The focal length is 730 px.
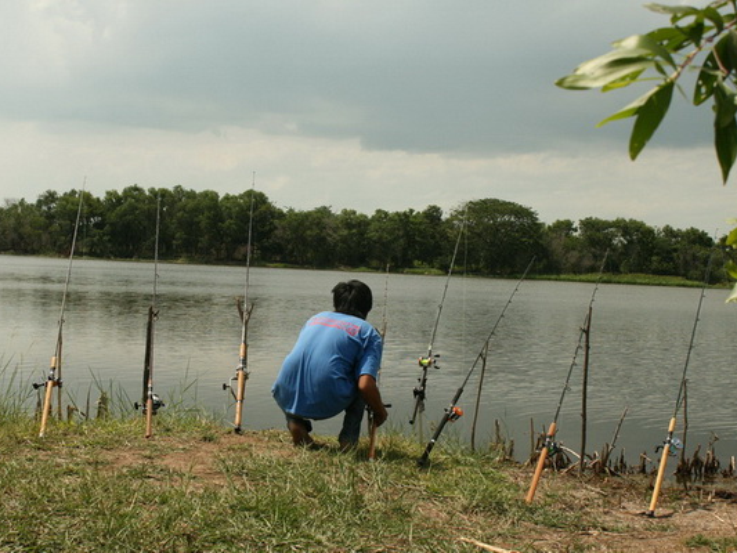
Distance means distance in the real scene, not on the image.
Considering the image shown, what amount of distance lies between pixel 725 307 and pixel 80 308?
123 ft

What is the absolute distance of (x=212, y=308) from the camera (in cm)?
2614

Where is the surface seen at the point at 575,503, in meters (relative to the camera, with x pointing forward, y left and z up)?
(5.05, -1.44, -1.58)

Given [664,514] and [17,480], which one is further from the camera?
[664,514]

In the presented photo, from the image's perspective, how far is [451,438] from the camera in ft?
26.4

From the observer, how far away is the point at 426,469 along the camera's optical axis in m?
5.41

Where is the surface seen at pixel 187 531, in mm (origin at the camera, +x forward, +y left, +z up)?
(3376, 847, -1193)

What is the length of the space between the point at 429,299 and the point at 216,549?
36861 millimetres

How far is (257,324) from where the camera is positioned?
22.2m

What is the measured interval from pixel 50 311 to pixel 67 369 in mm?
10434

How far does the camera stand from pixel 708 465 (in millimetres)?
8030

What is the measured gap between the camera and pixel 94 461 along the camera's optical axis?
461 centimetres

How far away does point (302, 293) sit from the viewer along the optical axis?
3844 cm

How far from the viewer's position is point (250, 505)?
3770 millimetres

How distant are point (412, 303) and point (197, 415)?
28010 millimetres

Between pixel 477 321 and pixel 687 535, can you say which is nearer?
pixel 687 535

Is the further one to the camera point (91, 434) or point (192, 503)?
point (91, 434)

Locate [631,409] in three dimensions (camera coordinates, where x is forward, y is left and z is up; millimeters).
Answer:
(12830, -4609, -2342)

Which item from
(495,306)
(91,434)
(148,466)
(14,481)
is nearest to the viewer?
(14,481)

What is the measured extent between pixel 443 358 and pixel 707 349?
31.4 ft

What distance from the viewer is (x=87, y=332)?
1802cm

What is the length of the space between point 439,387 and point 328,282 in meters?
41.8

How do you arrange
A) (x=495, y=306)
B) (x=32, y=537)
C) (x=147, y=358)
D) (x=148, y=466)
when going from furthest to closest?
(x=495, y=306), (x=147, y=358), (x=148, y=466), (x=32, y=537)
